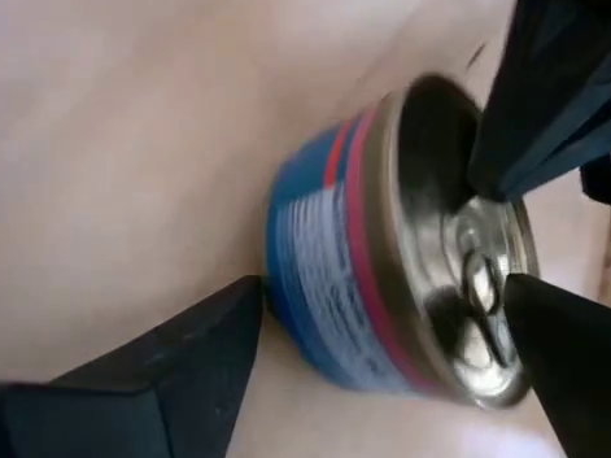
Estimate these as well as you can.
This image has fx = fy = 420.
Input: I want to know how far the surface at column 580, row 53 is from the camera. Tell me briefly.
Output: About 0.088 meters.
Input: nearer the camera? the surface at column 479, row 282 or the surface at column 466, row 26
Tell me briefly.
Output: It's the surface at column 479, row 282.
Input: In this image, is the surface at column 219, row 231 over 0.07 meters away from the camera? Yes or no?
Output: Yes
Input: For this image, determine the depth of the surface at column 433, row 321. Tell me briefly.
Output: The depth is 0.085 meters.
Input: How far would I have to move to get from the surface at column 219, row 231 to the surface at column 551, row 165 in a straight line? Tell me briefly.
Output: That's roughly 0.087 meters.
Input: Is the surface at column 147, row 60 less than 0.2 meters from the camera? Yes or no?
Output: Yes
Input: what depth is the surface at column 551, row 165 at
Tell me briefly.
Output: It's about 0.102 meters away.
